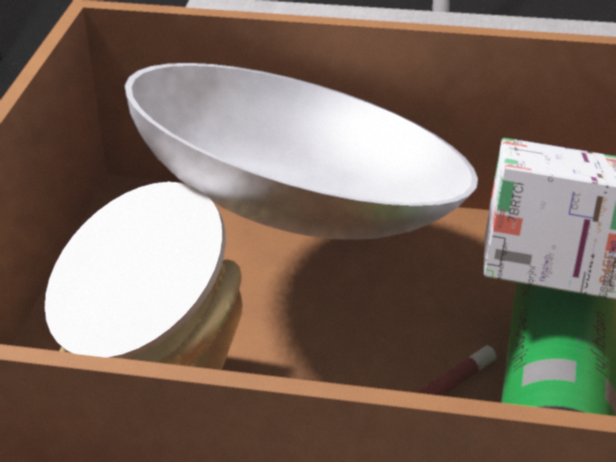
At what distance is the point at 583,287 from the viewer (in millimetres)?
604

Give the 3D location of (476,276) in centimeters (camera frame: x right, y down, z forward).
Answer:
(9.4, 2.6, 74.2)

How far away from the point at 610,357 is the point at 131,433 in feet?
0.764

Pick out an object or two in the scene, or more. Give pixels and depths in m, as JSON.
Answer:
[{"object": "bowl", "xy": [295, 151], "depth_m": 0.723}]

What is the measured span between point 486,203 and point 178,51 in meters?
0.202

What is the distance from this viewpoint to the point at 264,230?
0.782 meters

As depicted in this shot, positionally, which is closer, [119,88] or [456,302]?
[456,302]

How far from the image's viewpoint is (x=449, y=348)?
27.33 inches

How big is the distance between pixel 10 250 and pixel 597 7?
1.968 metres

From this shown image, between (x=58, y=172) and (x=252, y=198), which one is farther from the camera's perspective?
(x=58, y=172)

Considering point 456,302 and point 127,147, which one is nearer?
point 456,302

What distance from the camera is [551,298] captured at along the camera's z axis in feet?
2.113

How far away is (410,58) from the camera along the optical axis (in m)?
0.740

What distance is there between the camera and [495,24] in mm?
982

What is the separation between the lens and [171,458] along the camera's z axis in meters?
0.538

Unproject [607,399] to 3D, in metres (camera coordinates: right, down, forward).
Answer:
(0.136, 0.076, 0.600)

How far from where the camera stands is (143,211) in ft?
2.032

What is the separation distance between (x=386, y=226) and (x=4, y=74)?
6.076 feet
